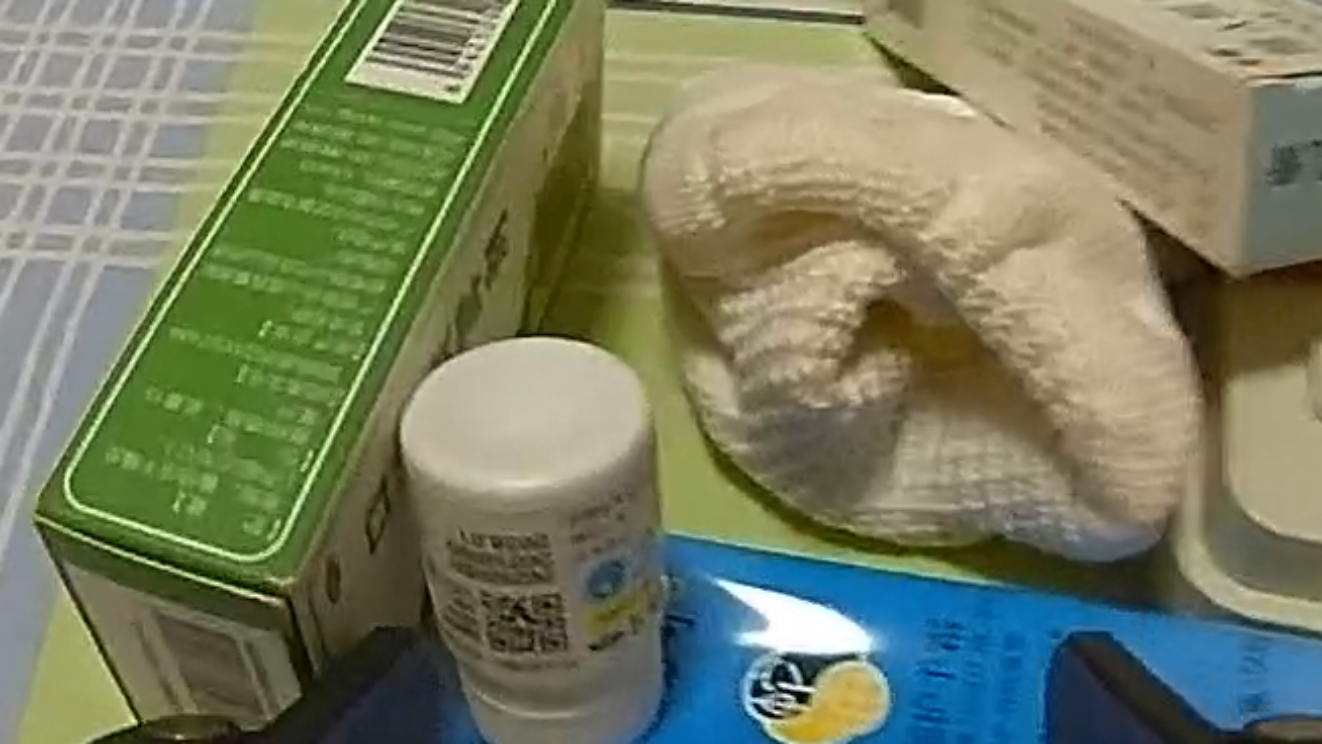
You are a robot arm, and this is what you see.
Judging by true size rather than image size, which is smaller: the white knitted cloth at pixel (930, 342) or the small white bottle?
the small white bottle
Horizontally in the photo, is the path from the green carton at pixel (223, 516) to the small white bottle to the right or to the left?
right
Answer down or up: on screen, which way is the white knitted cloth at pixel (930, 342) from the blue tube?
up
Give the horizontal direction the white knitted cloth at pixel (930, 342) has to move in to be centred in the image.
left
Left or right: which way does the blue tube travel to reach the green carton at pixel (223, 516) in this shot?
left
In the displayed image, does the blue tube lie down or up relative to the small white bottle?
down
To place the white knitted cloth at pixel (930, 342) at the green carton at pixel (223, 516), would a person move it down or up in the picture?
down
